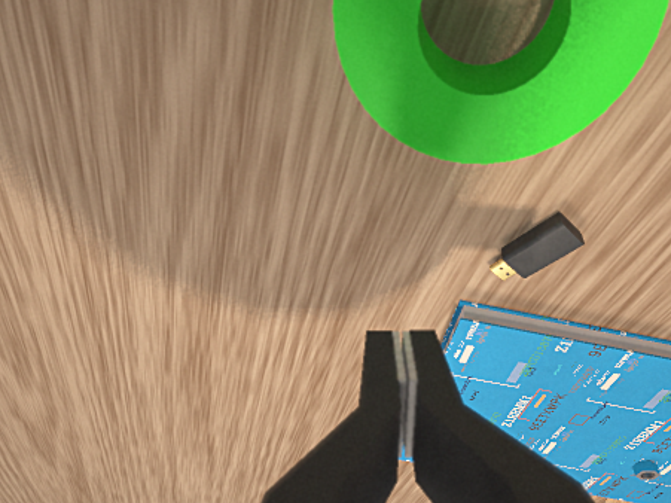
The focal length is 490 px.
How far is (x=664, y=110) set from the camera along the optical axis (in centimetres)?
12.7

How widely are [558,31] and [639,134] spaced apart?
0.151 feet

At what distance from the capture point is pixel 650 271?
6.41 inches

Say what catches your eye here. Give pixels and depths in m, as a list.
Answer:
- nut (646, 471): 0.221 m
- plug (539, 247): 0.155 m
- book (643, 407): 0.197 m

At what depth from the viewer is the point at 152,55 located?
0.470ft

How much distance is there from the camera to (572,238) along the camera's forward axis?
151 millimetres

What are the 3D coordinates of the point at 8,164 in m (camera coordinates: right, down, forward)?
(-0.113, -0.030, 0.180)

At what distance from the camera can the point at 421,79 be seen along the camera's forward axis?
114 mm

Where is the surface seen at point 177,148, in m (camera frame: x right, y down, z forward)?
(-0.050, -0.033, 0.163)

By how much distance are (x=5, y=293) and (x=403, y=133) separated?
8.03 inches

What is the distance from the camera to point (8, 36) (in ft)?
0.483

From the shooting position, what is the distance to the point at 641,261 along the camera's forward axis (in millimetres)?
161

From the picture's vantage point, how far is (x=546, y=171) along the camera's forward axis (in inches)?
5.71

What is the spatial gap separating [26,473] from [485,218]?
40.7 cm
